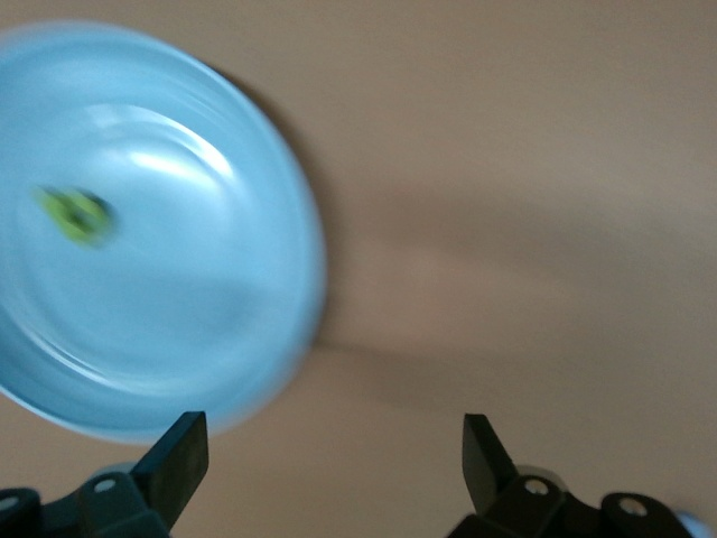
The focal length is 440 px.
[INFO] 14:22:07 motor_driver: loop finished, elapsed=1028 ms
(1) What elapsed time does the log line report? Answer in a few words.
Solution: 1028 ms
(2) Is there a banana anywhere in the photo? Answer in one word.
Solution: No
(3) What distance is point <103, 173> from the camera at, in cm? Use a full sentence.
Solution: In this image, the depth of point <103, 173> is roughly 21.6 centimetres.
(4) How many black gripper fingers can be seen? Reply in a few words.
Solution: Two fingers
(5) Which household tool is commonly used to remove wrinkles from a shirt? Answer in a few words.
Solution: A clothes iron
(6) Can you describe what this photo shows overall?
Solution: A light blue round dish sits on a plain tan surface, with a small green item on it. Two black gripper fingers reach in from the bottom edge, and the picture is somewhat blurred.
